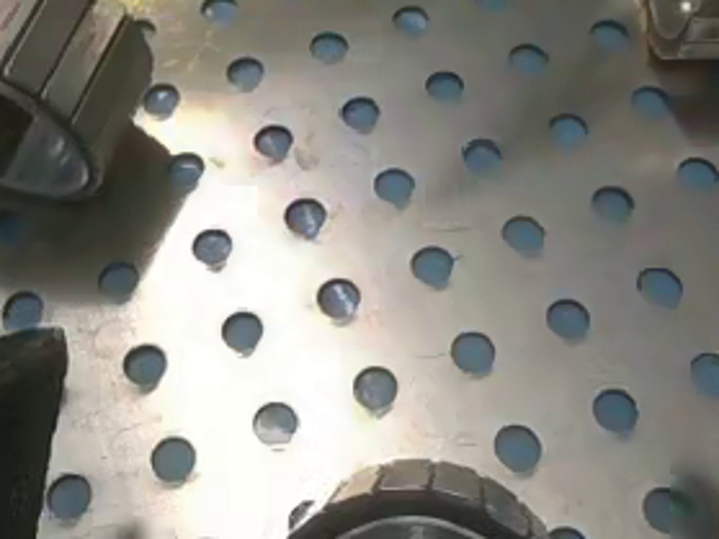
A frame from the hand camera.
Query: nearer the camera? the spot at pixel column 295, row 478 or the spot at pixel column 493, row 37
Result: spot at pixel column 295, row 478
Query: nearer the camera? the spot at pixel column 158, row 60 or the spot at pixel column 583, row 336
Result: spot at pixel column 583, row 336
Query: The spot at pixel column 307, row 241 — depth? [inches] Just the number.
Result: 6.1
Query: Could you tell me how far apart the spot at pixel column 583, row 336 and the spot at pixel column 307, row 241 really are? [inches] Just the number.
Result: 1.7
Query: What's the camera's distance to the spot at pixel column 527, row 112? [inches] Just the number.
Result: 6.6
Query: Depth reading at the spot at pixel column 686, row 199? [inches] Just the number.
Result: 6.3
